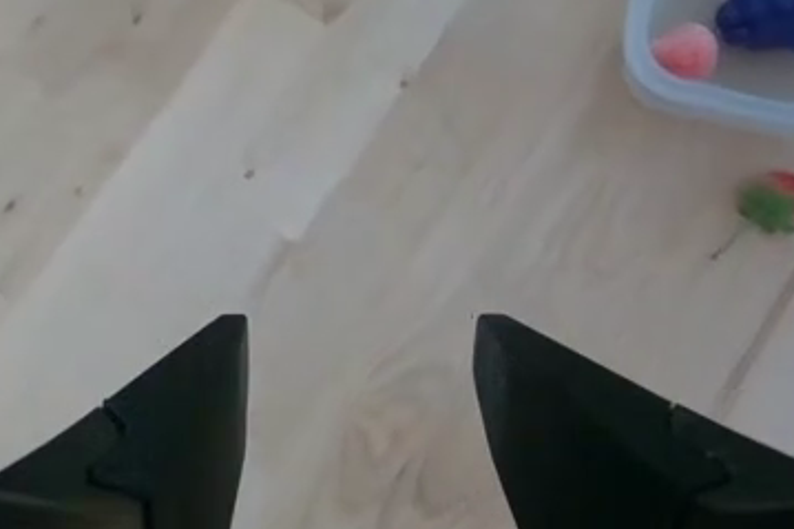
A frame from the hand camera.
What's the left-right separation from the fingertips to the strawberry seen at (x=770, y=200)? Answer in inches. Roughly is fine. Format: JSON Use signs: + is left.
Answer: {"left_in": -7}
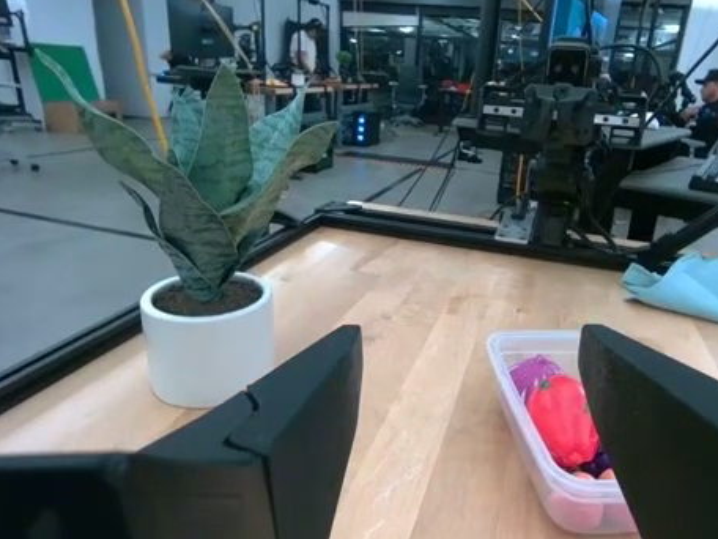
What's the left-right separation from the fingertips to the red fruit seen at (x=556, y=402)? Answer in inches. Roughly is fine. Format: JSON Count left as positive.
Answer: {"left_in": -3}
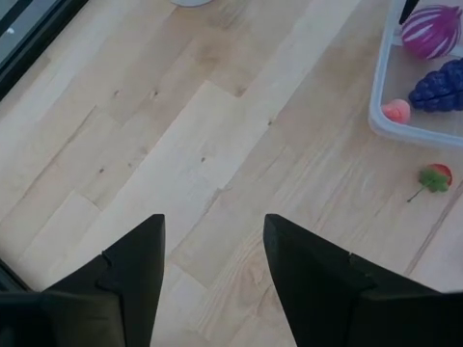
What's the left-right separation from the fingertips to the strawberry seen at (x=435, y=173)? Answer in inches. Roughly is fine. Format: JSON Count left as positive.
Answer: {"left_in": -9}
